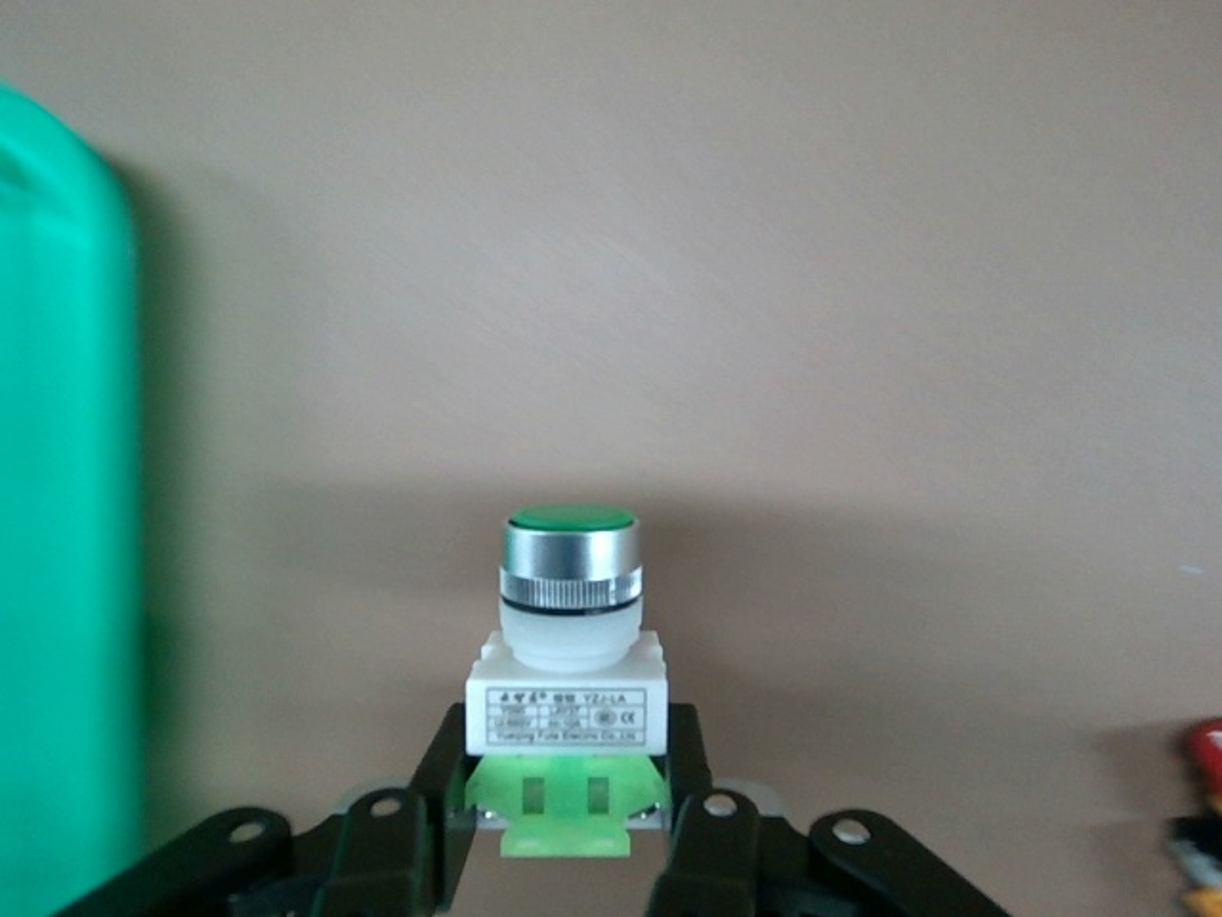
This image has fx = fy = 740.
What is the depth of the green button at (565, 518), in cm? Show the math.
True size ≈ 2.5 cm
Opposite edges: (510, 518), (634, 518)
Size in pixels = 634 - 510 = 124 px
Distance = focal length · true size / size in pixels = 740 · 2.5 / 124 = 14.9 cm
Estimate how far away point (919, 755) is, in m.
0.22
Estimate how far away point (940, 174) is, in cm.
21.0
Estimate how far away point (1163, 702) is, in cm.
22.4
